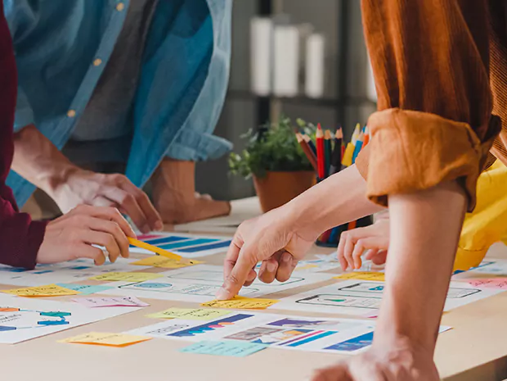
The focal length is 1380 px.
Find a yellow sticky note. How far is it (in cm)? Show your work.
Pixel: (106, 339)
Opposite edges: (60, 340), (151, 337)
Size in pixels = √((151 − 60)² + (340 − 337)²) = 91 px
Physical size ≈ 9.5 cm
Depth = focal length × physical size ÷ size in pixels = 1380 × 9.5 ÷ 91 = 144.1 cm
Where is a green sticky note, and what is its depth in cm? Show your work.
Pixel: (224, 348)
Opposite edges: (179, 350), (267, 346)
Size in pixels = √((267 − 179)² + (350 − 346)²) = 88 px
Physical size ≈ 8.9 cm
Depth = focal length × physical size ÷ size in pixels = 1380 × 8.9 ÷ 88 = 139.6 cm
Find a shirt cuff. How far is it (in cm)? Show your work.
Pixel: (422, 154)
Opposite edges: (356, 159), (489, 149)
Size in pixels = √((489 − 356)² + (159 − 149)²) = 133 px
Physical size ≈ 11.5 cm
Depth = focal length × physical size ÷ size in pixels = 1380 × 11.5 ÷ 133 = 119.3 cm
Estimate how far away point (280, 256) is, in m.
1.72
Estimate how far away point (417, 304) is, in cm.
120.4
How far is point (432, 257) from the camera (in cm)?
120.0
